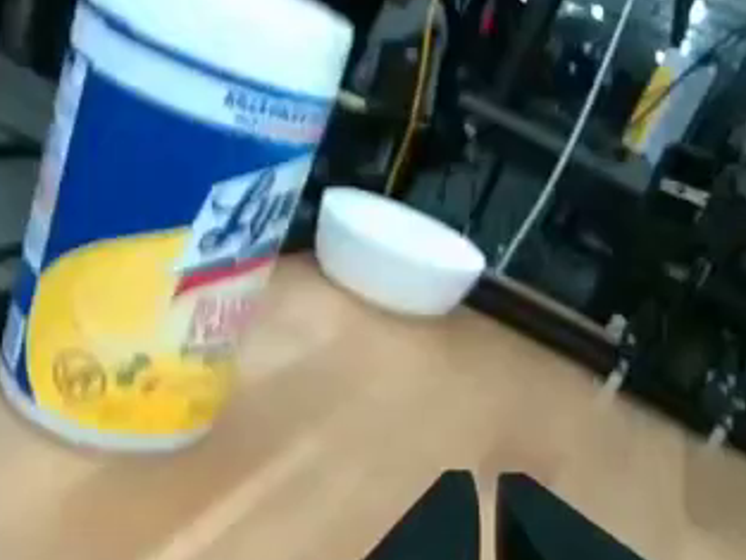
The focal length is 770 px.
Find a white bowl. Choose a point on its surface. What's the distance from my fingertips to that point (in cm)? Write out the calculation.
Where the fingertips would meet: at (481, 505), depth: about 11.0 cm
White bowl: at (394, 253), depth: about 62.7 cm
Forward = object depth - fingertip depth = 62.7 - 11.0 = 51.7 cm
Right of the fingertips: about -2.2 cm
Down from the fingertips: about -11.3 cm
Total distance = sqrt(forward^2 + right^2 + down^2) = sqrt(51.7^2 + (-2.2)^2 + (-11.3)^2) = 53.0 cm
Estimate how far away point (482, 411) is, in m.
0.572
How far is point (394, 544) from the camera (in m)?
0.081
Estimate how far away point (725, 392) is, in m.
0.723
